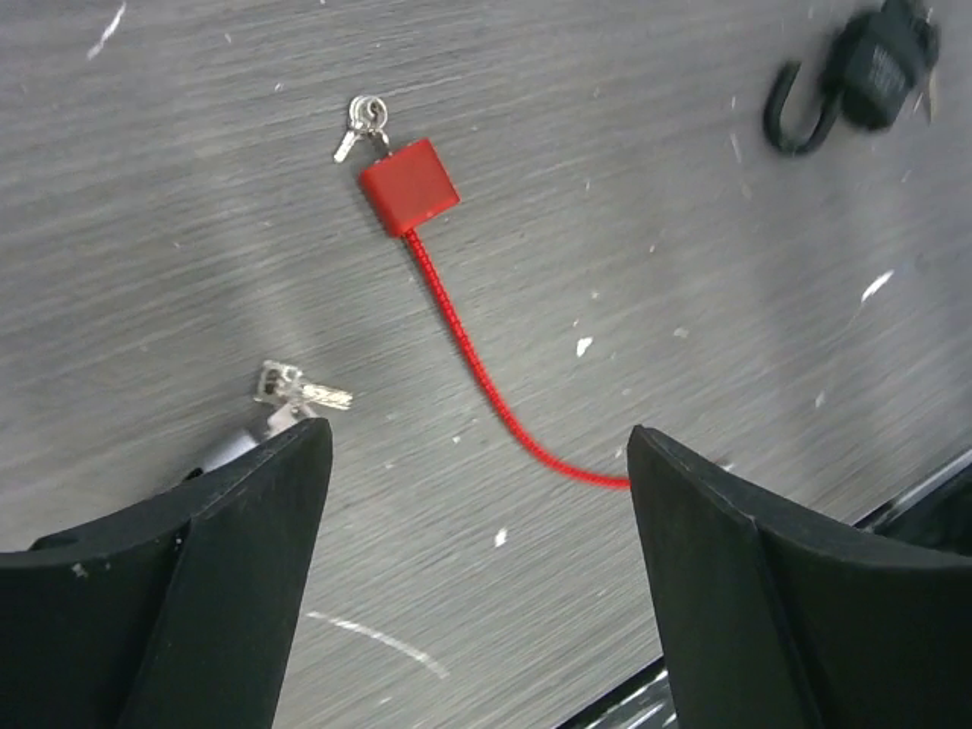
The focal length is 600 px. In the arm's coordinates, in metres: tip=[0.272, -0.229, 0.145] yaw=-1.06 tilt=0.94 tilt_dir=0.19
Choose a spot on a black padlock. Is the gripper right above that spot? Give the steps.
Black padlock: pixel (886, 52)
Where the gripper would land: (365, 399)
Error right in the picture ≈ 0.301 m
Error up in the picture ≈ 0.205 m
Picture right, in the arm's axes = (cos(yaw), sin(yaw)) = (cos(-1.06), sin(-1.06)) = (0.489, -0.872)
Picture up, in the arm's axes = (-sin(yaw), cos(yaw)) = (0.872, 0.489)
Move = error right × picture right + error up × picture up = 0.301 × (0.489, -0.872) + 0.205 × (0.872, 0.489) = (0.326, -0.162) m
New position = tip + move = (0.272, -0.229) + (0.326, -0.162) = (0.598, -0.391) m
Length of the move = √(0.326² + (-0.162)²) = 0.364 m
Lined up (within 0.02 m)? 0.364 ≥ 0.02, so no
